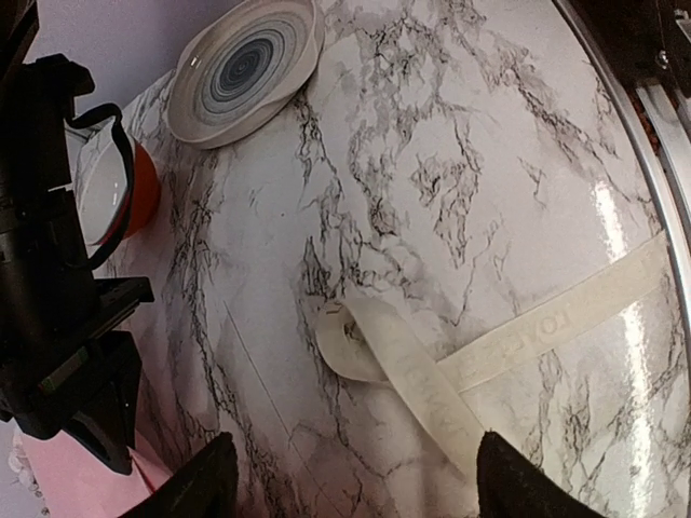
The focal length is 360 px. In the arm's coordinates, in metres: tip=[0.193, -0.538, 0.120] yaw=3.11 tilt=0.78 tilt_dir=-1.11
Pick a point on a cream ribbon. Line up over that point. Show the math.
Cream ribbon: at (410, 362)
Going straight down, the gripper lands at: (437, 404)
Gap right in the picture: about -0.014 m
Gap up in the picture: about 0.025 m
Picture right, in the arm's axes = (cos(yaw), sin(yaw)) = (cos(3.11), sin(3.11)) = (-1.000, 0.032)
Picture up, in the arm's axes = (-sin(yaw), cos(yaw)) = (-0.032, -1.000)
Move = gap right * picture right + gap up * picture up = -0.014 * (-1.000, 0.032) + 0.025 * (-0.032, -1.000) = (0.013, -0.025) m
Target = tip + move = (0.193, -0.538) + (0.013, -0.025) = (0.206, -0.563) m
Length of the move = sqrt(0.013^2 + (-0.025)^2) = 0.028 m
Lined up before the move (within 0.02 m)? 0.028 >= 0.02, so no
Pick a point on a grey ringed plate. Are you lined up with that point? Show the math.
Grey ringed plate: at (242, 70)
Going straight down, the gripper lands at: (437, 404)
Gap right in the picture: about -0.157 m
Gap up in the picture: about 0.287 m
Picture right, in the arm's axes = (cos(yaw), sin(yaw)) = (cos(3.11), sin(3.11)) = (-1.000, 0.032)
Picture up, in the arm's axes = (-sin(yaw), cos(yaw)) = (-0.032, -1.000)
Move = gap right * picture right + gap up * picture up = -0.157 * (-1.000, 0.032) + 0.287 * (-0.032, -1.000) = (0.148, -0.292) m
Target = tip + move = (0.193, -0.538) + (0.148, -0.292) = (0.341, -0.830) m
Length of the move = sqrt(0.148^2 + (-0.292)^2) = 0.327 m
Lined up (within 0.02 m)? 0.327 >= 0.02, so no
